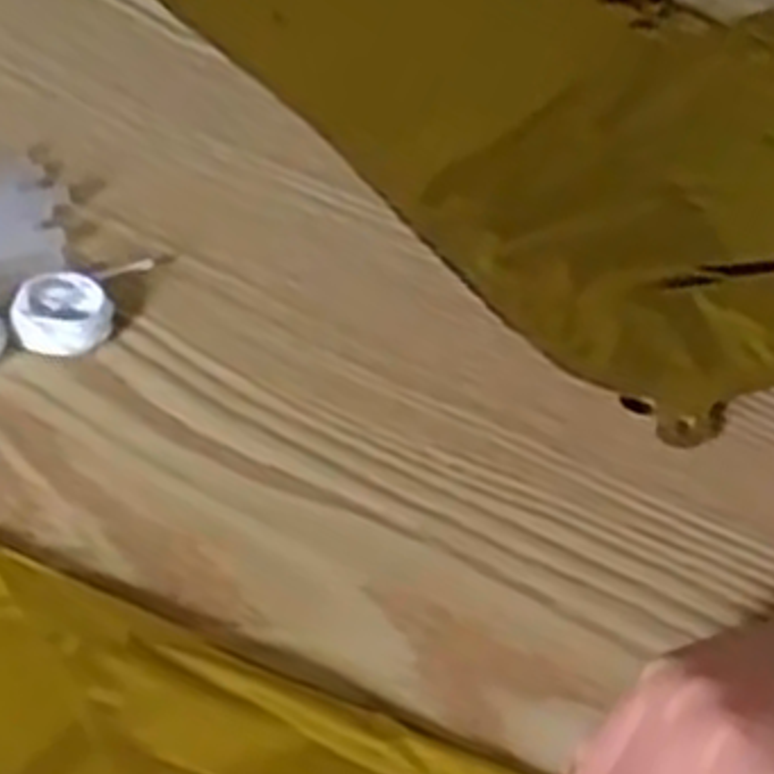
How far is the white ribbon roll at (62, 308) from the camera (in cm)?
45.4
